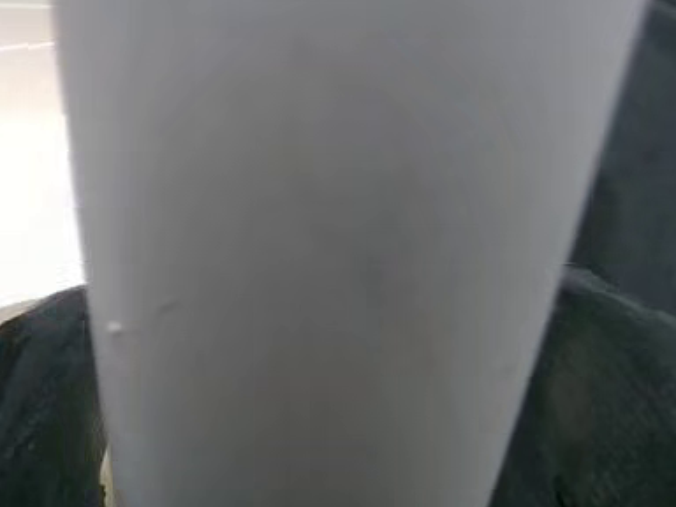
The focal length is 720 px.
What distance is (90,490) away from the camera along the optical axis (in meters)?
0.072

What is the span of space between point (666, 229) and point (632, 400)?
15.6cm

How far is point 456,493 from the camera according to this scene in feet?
0.217

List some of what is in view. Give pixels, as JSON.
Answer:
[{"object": "leg", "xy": [340, 166]}]

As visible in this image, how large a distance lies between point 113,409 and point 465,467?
31mm

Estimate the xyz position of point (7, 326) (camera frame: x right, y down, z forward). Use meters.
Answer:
(-0.034, 0.008, 0.071)

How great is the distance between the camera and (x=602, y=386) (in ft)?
0.243

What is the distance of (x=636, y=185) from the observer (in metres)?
0.233

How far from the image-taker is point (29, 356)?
6.7cm

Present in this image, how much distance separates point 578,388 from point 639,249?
13.9 cm

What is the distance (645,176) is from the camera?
23.9 cm

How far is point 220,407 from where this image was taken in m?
0.055

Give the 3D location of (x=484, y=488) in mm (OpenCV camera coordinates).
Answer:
(14, 23, 73)

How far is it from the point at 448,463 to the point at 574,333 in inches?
0.97

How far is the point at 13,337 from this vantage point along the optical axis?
2.70 inches
